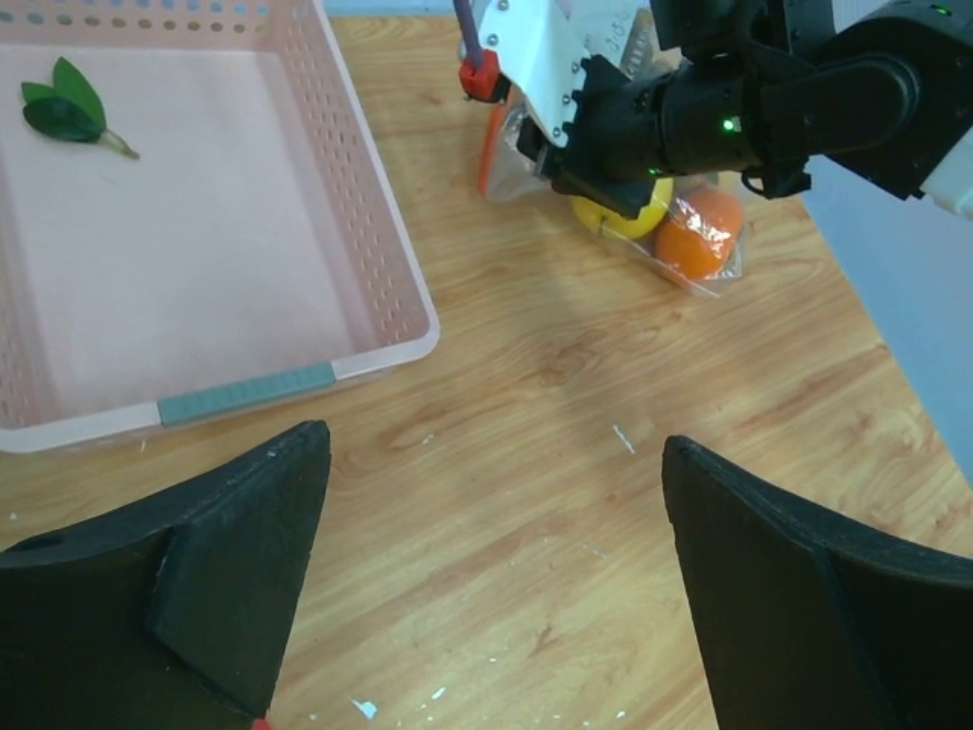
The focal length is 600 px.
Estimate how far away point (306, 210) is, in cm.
41.3
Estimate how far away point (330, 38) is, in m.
0.37
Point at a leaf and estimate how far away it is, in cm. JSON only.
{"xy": [64, 104], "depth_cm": 35.7}
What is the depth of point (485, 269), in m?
0.46
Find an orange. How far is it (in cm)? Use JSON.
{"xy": [703, 236], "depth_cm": 47.1}
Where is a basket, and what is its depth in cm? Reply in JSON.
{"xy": [380, 259], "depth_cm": 37.0}
